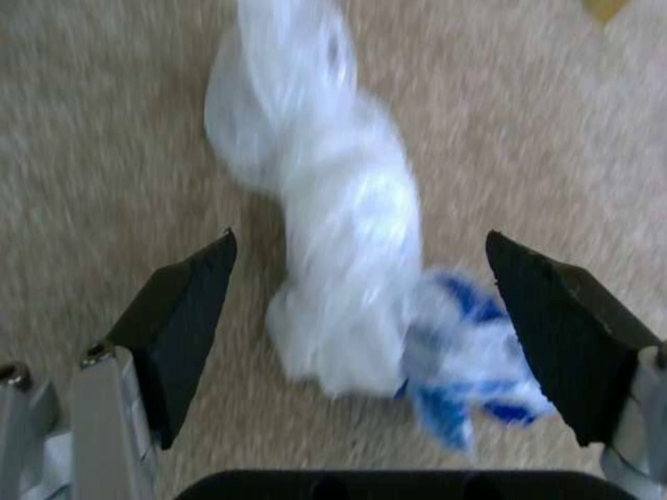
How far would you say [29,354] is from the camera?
0.440ft

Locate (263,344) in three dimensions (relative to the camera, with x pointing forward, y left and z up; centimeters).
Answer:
(16.7, 3.5, -3.5)

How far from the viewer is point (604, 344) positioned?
7.7 cm

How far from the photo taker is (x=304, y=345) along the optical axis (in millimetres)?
141

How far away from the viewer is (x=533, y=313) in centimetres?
10.1

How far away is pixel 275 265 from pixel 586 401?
0.137 m

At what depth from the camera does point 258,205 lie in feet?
0.606

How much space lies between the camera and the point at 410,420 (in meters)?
0.181

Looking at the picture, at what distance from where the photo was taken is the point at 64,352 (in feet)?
0.451

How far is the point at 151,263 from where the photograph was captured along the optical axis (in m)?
0.157

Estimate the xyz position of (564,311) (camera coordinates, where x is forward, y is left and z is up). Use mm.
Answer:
(89, -61, -12)
